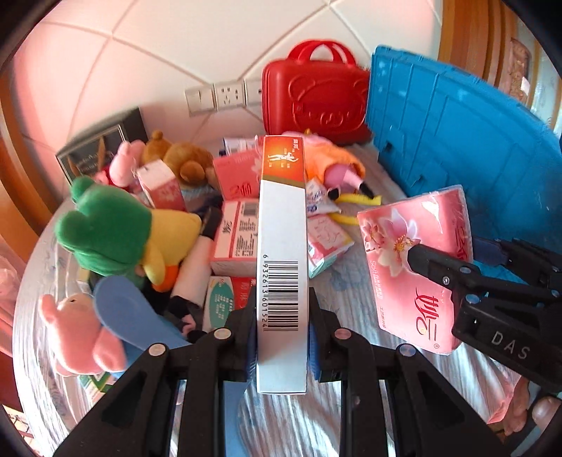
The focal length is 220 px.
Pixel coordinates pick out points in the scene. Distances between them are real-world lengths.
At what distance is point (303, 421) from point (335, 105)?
583 mm

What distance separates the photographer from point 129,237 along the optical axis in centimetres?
18.8

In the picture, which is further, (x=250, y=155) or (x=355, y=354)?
(x=250, y=155)

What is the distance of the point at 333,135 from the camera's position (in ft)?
1.59

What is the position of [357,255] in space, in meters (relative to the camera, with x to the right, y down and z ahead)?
(0.120, 0.028, 0.321)

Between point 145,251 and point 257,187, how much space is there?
20.8 cm

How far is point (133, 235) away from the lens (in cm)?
19.4

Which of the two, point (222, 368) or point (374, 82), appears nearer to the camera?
point (222, 368)

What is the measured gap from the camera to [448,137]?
0.20 metres

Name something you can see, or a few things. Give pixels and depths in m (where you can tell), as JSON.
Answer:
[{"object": "red case", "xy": [316, 95], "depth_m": 0.400}, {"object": "tissue pack", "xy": [404, 293]}, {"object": "barcode", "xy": [282, 267], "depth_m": 0.090}, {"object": "blue crate", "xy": [457, 148]}, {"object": "brown bear", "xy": [183, 162], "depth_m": 0.344}, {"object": "green frog", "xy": [105, 229], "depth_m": 0.163}]

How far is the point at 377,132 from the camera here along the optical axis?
381mm

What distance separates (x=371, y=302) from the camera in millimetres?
273

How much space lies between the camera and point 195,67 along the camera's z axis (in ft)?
1.30

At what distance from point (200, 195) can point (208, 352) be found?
0.37 meters

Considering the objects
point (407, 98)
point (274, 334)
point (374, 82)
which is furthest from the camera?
point (374, 82)

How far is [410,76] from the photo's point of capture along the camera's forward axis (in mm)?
224

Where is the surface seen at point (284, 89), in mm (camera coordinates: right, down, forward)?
(10, -312, 379)

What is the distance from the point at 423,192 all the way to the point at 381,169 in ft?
0.56
